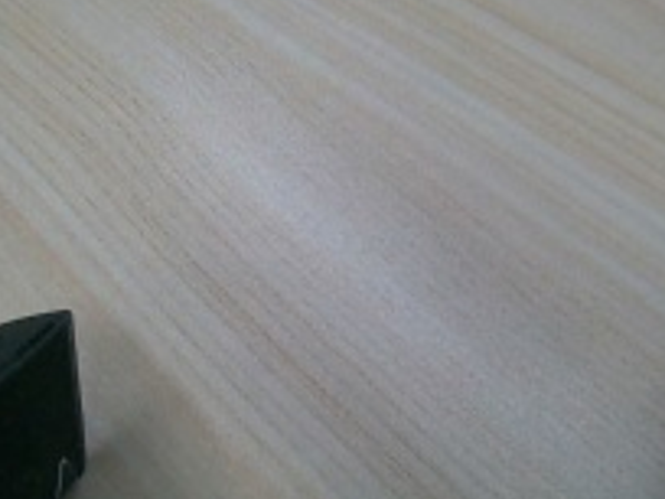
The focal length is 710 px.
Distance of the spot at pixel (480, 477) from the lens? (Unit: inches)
about 3.7 in
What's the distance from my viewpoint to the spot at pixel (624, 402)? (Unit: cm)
about 10.0 cm
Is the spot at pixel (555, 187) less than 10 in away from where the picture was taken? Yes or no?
yes
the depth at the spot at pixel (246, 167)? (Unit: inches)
about 4.8 in
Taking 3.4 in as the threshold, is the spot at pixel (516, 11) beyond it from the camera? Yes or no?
yes
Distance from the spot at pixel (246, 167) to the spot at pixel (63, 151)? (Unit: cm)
about 3.2 cm
